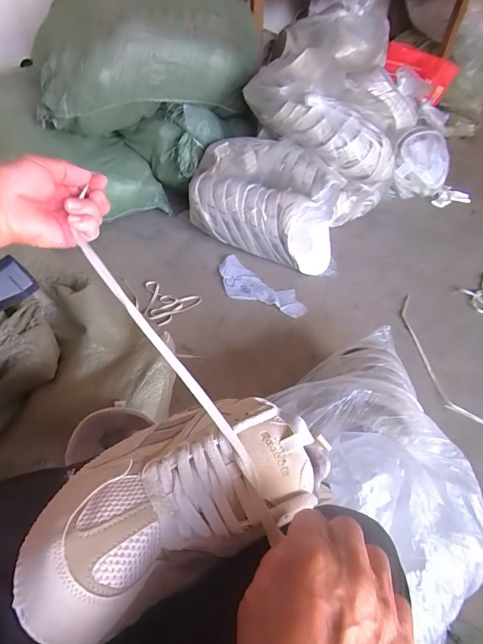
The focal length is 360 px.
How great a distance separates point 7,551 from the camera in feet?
0.717

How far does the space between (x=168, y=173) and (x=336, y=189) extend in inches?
24.09

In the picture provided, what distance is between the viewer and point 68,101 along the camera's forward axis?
3.444 ft

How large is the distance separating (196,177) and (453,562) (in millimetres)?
1074

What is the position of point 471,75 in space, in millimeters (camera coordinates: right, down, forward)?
(919, -990, 1453)

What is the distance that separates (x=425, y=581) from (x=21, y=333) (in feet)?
1.929

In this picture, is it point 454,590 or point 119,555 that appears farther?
point 454,590

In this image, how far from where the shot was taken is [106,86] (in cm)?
102.3

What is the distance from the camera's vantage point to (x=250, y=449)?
271 mm

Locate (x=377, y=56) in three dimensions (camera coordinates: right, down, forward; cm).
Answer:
(46.9, -91.7, 124.2)

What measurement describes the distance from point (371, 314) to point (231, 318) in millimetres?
372

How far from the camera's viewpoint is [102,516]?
223 millimetres

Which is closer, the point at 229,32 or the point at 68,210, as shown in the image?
the point at 68,210

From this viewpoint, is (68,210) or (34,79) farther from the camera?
(34,79)

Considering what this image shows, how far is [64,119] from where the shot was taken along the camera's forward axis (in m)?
1.062

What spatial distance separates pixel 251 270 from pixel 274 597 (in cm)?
97.4

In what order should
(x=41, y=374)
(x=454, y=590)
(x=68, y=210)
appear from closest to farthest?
(x=68, y=210)
(x=454, y=590)
(x=41, y=374)

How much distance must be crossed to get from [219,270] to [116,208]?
0.415 meters

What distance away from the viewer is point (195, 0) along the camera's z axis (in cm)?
104.0

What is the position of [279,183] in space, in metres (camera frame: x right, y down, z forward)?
(0.102, -0.381, 0.989)

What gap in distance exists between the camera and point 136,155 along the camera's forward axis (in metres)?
1.263

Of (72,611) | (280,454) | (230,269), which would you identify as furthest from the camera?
(230,269)

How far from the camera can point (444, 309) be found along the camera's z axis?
3.228 ft
